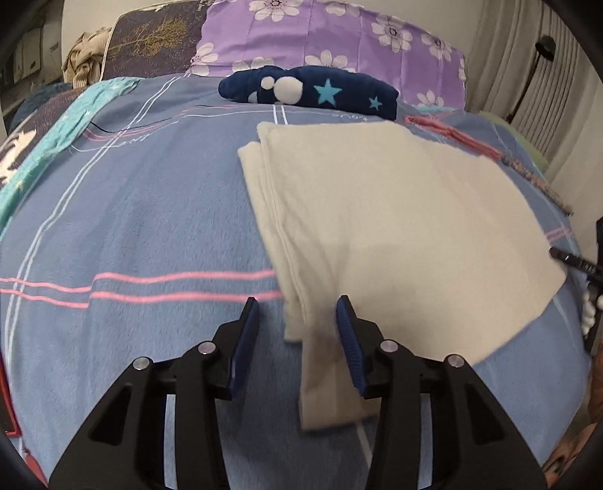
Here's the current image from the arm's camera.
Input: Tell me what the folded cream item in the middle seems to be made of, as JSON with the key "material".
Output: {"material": "fabric"}
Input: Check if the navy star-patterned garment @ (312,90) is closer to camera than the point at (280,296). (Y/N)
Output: N.
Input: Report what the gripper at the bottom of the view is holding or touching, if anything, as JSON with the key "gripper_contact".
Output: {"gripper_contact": "appears to be touching the folded cream cloth with one finger; jaws are open"}
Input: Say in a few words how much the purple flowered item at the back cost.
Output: Can't tell from the photo.
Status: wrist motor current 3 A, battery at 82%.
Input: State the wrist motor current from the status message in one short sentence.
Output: The wrist motor current is 3 A.
